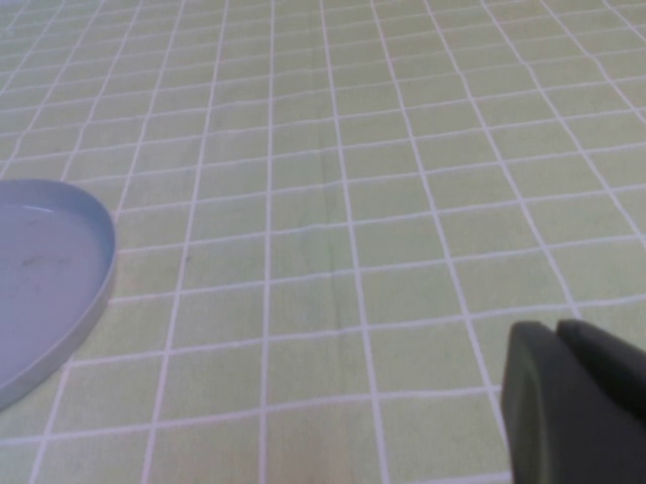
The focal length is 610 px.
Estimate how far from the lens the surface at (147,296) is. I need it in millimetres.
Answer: 341mm
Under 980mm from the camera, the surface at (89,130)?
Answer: yes
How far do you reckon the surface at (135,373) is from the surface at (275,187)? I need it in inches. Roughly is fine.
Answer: 6in
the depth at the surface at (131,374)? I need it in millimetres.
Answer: 303mm
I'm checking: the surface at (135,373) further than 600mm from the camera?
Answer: no
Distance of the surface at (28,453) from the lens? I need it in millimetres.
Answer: 276mm
